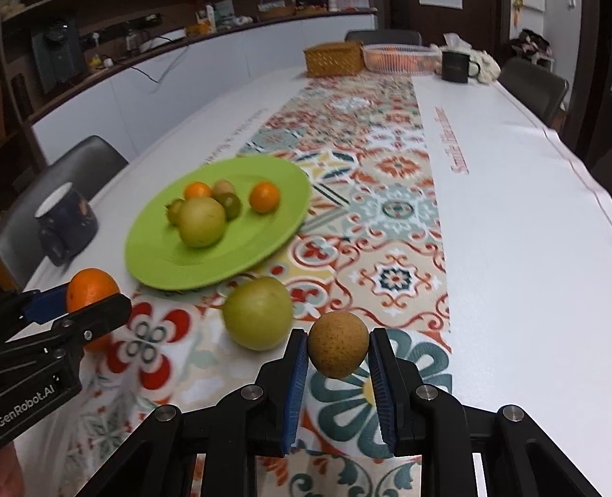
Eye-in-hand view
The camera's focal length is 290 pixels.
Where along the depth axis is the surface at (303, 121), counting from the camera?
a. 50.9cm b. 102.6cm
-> a
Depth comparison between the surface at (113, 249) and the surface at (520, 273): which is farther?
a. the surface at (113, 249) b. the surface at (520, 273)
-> a
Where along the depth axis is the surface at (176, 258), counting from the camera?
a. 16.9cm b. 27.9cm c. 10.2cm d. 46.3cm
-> b
